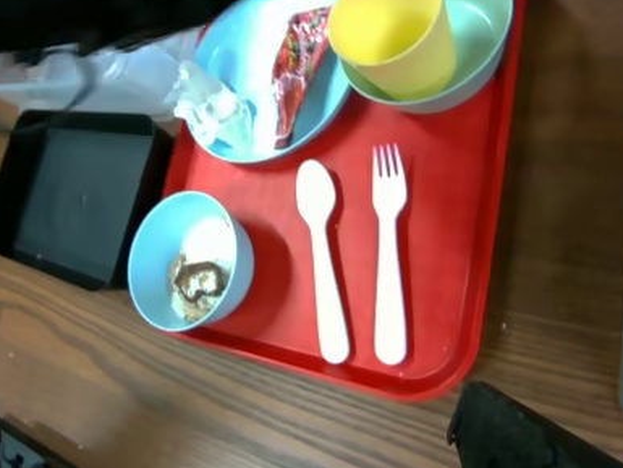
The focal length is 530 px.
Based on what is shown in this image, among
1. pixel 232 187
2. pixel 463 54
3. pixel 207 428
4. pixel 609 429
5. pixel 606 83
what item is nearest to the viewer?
pixel 609 429

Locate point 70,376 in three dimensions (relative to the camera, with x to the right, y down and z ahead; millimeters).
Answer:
(-255, 152, 528)

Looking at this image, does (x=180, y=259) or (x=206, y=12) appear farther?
(x=180, y=259)

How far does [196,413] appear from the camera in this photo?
0.45 meters

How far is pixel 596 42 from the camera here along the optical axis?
1.219ft

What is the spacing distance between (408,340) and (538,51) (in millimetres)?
220

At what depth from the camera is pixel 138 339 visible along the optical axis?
1.624 feet

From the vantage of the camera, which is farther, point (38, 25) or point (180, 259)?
point (180, 259)

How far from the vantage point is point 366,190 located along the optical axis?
41.8cm

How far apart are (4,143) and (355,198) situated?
558mm

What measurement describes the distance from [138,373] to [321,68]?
0.33 m

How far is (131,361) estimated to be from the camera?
0.49 meters

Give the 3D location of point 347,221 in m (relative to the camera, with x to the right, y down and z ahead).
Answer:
(0.026, -0.010, 0.419)

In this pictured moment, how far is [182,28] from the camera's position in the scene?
226 mm

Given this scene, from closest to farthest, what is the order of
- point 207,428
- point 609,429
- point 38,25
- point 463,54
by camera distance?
point 38,25 → point 609,429 → point 463,54 → point 207,428

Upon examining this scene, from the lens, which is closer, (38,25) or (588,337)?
(38,25)

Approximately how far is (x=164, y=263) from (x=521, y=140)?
308 mm

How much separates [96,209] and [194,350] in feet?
0.71

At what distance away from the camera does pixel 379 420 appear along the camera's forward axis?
1.246 feet

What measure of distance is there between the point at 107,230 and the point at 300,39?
283mm

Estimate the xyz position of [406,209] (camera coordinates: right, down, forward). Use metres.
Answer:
(0.068, -0.018, 0.400)

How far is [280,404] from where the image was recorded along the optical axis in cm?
41.4

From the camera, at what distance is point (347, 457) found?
15.09 inches
